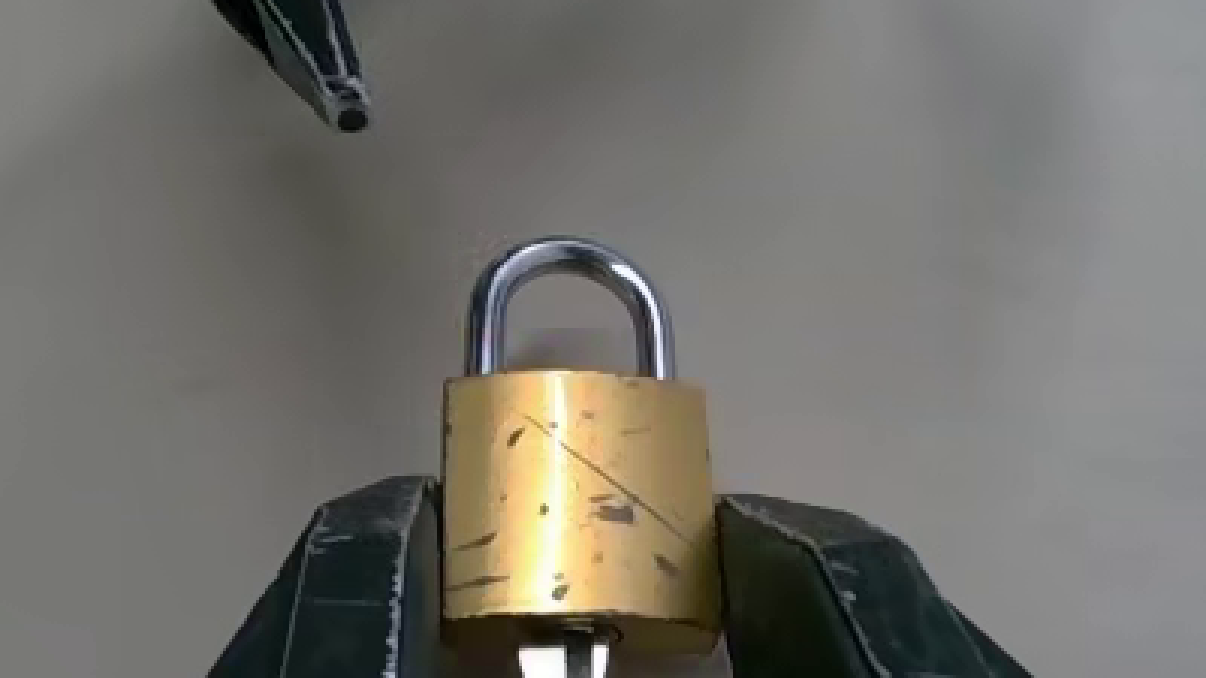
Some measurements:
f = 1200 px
* **estimated width of the padlock at 577,501:** 2.3 centimetres.
* **the shackle at 556,254 depth from viewpoint:** 12.0 centimetres.
* **viewer distance to the padlock at 577,501:** 9.7 centimetres.
* **real distance the shackle at 556,254 to the padlock at 577,501:** 3.3 centimetres.
